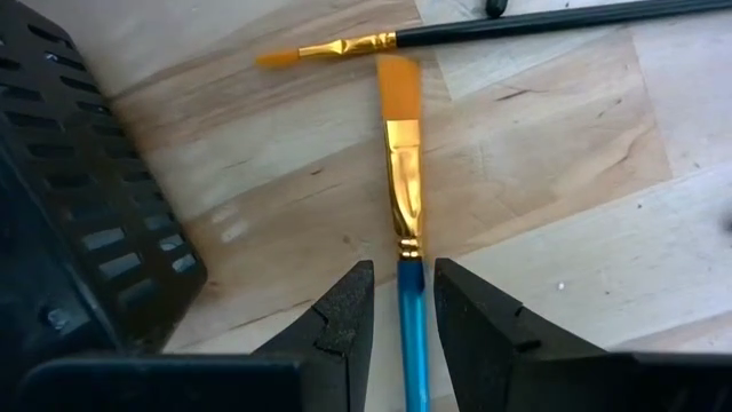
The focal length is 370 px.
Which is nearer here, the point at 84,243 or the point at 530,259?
the point at 84,243

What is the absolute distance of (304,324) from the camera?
2.65 inches

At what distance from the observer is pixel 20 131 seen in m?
0.073

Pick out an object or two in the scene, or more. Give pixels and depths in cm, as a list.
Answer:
- black slotted basket [80, 196]: 8.1 cm
- blue-handled paintbrush [400, 182]: 10.1 cm
- black-handled brush [479, 26]: 9.3 cm

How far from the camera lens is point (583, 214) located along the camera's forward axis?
101 mm

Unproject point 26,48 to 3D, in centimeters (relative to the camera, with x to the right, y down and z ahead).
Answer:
(-8.1, -3.8, 8.7)

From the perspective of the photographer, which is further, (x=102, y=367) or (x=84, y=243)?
(x=84, y=243)

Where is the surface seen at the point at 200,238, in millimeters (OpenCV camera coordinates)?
(-53, 9, 115)

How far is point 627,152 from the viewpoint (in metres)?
0.096

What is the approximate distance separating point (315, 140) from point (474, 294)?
59 mm

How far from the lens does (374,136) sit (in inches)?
4.04

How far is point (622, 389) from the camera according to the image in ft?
0.121

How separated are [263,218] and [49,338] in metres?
0.055

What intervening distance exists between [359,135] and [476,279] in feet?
0.161

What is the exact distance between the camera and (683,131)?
0.308ft

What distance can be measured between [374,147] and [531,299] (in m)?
0.063

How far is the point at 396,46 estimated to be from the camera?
0.097 metres

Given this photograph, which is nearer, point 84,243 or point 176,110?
point 84,243
